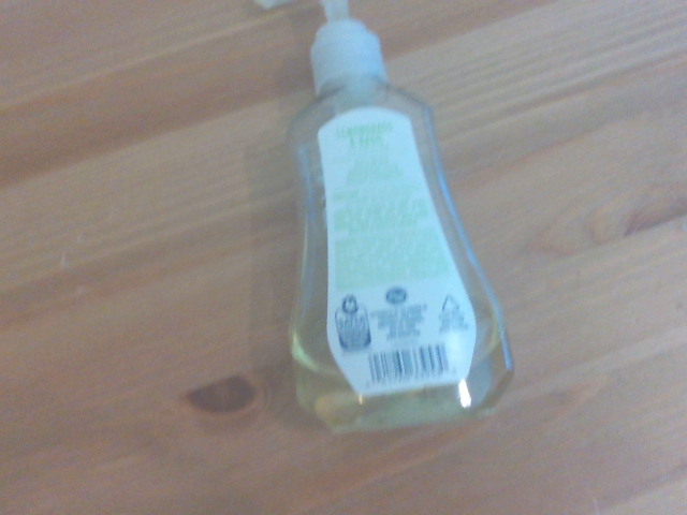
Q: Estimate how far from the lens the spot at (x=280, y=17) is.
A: It's 26.8 centimeters away.
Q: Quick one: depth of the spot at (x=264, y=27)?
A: It's about 26.7 centimeters away.
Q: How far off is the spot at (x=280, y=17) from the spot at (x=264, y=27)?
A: I'd say 0.8 centimeters.
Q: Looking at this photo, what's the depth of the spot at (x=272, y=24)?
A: The camera is 26.8 centimeters from the spot at (x=272, y=24).
